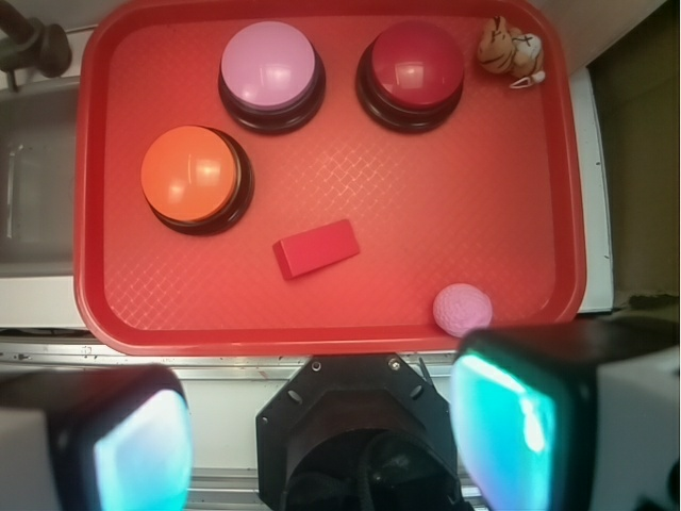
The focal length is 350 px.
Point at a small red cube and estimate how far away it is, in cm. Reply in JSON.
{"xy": [315, 248], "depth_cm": 29.2}
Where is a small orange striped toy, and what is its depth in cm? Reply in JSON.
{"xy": [509, 49], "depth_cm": 27.5}
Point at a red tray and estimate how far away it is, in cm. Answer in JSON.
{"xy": [351, 330], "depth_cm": 29.2}
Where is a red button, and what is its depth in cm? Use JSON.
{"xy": [410, 71], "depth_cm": 27.2}
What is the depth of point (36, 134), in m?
0.32
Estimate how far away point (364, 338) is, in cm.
28.3
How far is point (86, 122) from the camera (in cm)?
29.2
